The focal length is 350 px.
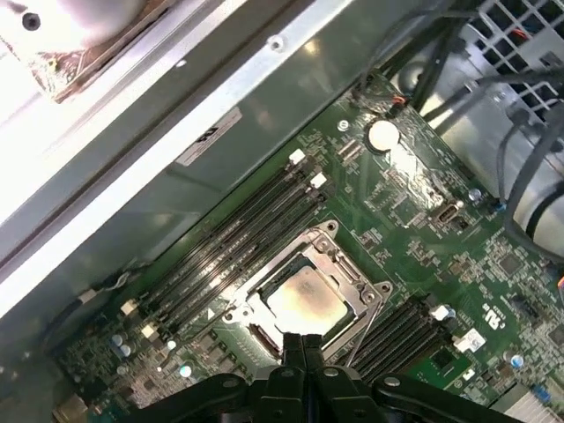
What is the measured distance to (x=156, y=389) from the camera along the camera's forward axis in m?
0.242

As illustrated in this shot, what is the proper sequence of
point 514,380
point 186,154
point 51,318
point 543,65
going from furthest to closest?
point 514,380
point 543,65
point 51,318
point 186,154

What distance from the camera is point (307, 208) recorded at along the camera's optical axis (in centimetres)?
23.5

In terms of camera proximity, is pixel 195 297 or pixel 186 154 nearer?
pixel 186 154

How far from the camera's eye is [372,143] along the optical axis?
233mm

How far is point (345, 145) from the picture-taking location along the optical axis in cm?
23.9

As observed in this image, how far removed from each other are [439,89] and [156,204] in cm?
21.6

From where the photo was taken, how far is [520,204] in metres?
0.249

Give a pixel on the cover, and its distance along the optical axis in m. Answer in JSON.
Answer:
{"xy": [348, 274], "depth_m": 0.232}

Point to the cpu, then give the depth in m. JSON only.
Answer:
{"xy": [306, 296], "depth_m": 0.231}

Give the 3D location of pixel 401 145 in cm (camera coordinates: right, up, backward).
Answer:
(8.3, 4.7, -23.8)

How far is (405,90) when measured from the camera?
0.827ft

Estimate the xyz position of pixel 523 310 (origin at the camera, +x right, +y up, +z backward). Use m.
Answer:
(0.164, -0.064, -0.234)

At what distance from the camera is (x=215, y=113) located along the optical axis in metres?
0.092

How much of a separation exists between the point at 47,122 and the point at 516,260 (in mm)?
360

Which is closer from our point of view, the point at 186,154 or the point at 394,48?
the point at 186,154

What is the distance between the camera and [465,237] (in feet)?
0.776

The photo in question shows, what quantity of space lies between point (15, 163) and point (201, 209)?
168 mm

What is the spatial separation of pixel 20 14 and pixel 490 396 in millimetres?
405
